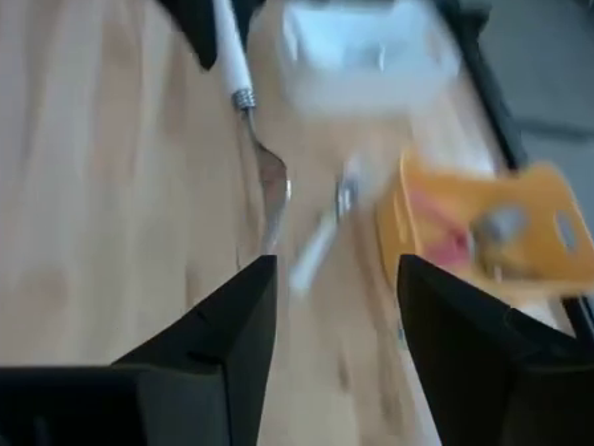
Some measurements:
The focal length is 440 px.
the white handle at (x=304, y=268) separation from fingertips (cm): 28
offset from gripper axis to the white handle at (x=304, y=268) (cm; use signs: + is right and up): [-1, -13]
